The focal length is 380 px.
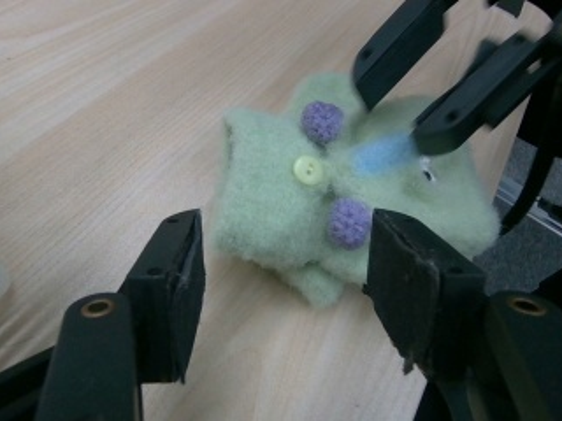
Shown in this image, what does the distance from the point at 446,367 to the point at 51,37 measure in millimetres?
223

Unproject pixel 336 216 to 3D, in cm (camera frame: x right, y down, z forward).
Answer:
(1.8, 0.2, 12.8)

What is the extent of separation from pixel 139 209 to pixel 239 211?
5.4cm

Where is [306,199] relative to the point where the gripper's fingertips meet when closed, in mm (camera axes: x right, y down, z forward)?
(6, -12, 21)

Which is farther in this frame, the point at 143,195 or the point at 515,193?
the point at 515,193

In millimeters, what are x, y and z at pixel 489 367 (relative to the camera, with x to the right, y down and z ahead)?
(35, 27, 66)

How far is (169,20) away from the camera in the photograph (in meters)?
0.218

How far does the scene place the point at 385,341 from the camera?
15.8 cm

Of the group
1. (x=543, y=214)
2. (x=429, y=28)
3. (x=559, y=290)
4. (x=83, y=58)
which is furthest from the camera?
(x=543, y=214)

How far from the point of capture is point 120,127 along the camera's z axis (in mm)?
174

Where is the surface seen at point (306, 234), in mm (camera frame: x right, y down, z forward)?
(9, 8, 134)

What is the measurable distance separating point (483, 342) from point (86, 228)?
0.453 feet

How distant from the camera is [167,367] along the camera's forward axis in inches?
2.75

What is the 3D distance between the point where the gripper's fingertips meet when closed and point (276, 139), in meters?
0.042

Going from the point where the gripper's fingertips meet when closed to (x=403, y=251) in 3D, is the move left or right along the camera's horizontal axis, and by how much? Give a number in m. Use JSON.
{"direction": "right", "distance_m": 0.023}

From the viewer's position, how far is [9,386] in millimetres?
58

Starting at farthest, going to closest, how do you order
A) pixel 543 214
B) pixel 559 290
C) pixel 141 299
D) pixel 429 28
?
1. pixel 543 214
2. pixel 559 290
3. pixel 429 28
4. pixel 141 299

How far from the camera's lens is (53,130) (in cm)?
16.3

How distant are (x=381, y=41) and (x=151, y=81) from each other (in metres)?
0.117

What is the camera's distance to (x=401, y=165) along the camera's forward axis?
0.137 metres

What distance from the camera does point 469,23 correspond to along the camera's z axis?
30.1cm

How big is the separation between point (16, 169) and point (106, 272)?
0.060m

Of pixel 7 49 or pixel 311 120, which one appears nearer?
pixel 311 120

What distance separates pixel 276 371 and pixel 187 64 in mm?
161

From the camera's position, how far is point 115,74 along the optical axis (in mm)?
188

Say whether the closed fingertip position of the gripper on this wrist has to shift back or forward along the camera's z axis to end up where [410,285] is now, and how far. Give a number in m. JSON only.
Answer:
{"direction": "back", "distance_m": 0.035}

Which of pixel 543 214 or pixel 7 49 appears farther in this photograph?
pixel 543 214
